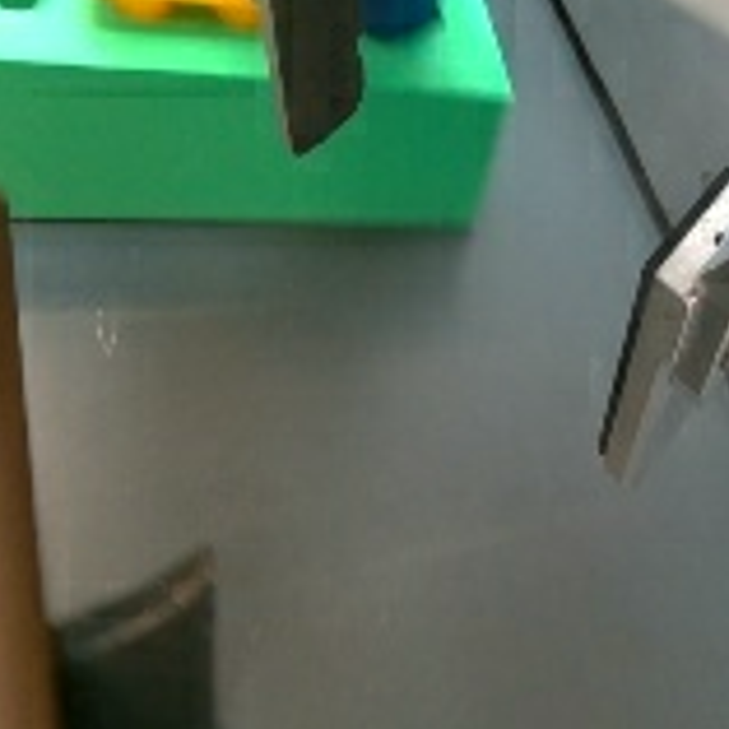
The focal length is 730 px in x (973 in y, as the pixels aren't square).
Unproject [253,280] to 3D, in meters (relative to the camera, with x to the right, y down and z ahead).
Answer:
(-0.039, -0.022, 0.265)

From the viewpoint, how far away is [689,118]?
0.315 m

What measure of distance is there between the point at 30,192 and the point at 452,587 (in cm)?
17.1

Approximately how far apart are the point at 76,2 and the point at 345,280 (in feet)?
0.361

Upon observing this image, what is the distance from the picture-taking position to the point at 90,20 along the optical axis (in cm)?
23.6

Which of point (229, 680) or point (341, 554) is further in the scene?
point (341, 554)

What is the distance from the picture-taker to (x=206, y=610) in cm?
14.0

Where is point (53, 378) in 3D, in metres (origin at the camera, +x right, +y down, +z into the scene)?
(-0.096, 0.003, 0.234)

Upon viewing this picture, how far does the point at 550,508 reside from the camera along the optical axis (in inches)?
9.47

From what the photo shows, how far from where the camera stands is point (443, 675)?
208 millimetres

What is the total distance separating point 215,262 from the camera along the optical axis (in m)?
0.266

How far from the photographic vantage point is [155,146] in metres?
0.250

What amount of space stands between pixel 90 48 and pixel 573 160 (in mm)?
206

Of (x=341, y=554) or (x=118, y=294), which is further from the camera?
(x=118, y=294)

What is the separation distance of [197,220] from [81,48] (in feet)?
0.196

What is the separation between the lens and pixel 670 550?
0.789 ft

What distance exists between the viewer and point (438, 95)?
0.255 metres

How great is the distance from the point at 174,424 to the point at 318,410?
0.046 metres

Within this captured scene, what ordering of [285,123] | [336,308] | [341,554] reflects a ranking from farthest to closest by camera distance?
1. [336,308]
2. [341,554]
3. [285,123]

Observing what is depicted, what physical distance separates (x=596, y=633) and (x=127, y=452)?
0.496 ft

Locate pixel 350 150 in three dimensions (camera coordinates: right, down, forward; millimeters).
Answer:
(-5, -57, 264)

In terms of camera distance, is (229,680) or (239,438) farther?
(239,438)

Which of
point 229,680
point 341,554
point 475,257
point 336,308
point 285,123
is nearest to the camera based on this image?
point 285,123
